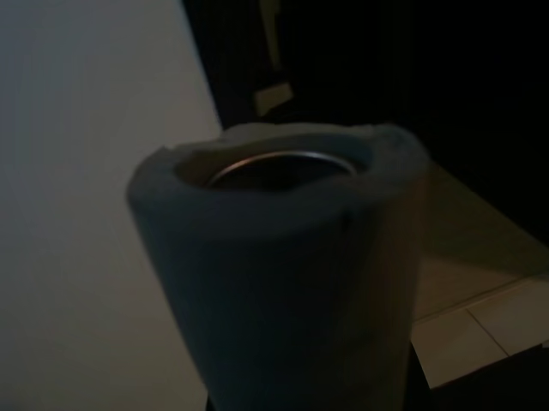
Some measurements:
1. quick check: pixel (165, 90) or pixel (176, 371) closer to cam?
(1) pixel (176, 371) (2) pixel (165, 90)
(2) pixel (165, 90)
2. From the camera, how far is pixel (290, 299)?
(1) 0.089 m (2) 0.063 m
(2) 0.063 m
3. Depth reading at pixel (45, 361)?
(1) 0.853 m (2) 0.395 m (3) 0.581 m
(2) 0.395 m
4. How far into the scene is pixel (219, 375), counting from the camera?
(1) 0.102 m (2) 0.071 m
(2) 0.071 m
5. From the camera, how far is pixel (355, 312)?
(1) 0.040 m (2) 0.074 m (3) 0.137 m (4) 0.022 m
(2) 0.074 m
